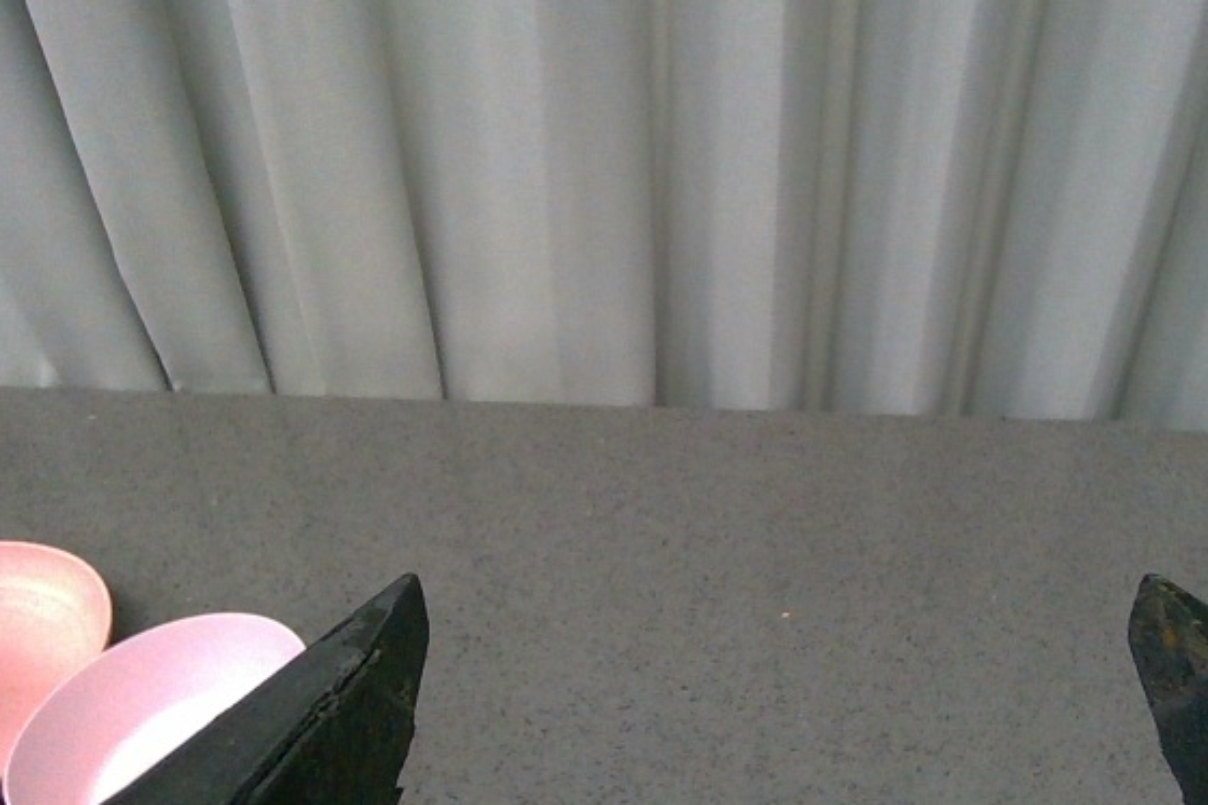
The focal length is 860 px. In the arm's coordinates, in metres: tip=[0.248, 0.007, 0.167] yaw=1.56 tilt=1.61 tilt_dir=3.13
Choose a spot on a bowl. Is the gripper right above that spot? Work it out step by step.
Bowl: at (165, 683)
Spot straight below the gripper: below the image
Gap right in the image ≈ -0.272 m
Gap up in the image ≈ 0.229 m
Image right, in the arm's axes = (cos(yaw), sin(yaw)) = (cos(1.56), sin(1.56)) = (0.011, 1.000)
Image up, in the arm's axes = (-sin(yaw), cos(yaw)) = (-1.000, 0.011)
Move = gap right * image right + gap up * image up = -0.272 * (0.011, 1.000) + 0.229 * (-1.000, 0.011) = (-0.232, -0.269) m
Target = tip + move = (0.248, 0.007) + (-0.232, -0.269) = (0.016, -0.262) m
Length of the move = sqrt((-0.232)^2 + (-0.269)^2) = 0.355 m
Lined up (within 0.02 m)? 0.355 >= 0.02, so no
